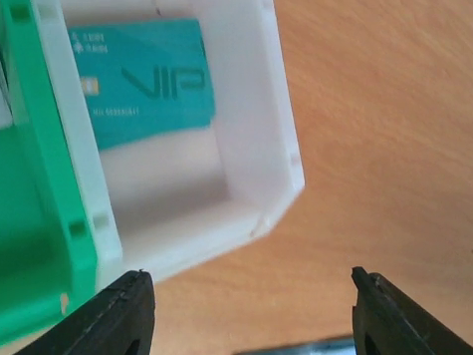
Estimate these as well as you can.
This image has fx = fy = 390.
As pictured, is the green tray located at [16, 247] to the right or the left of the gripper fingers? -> left
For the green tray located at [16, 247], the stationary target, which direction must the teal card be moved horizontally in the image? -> left
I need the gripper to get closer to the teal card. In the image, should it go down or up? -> up
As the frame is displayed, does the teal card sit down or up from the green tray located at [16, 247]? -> up
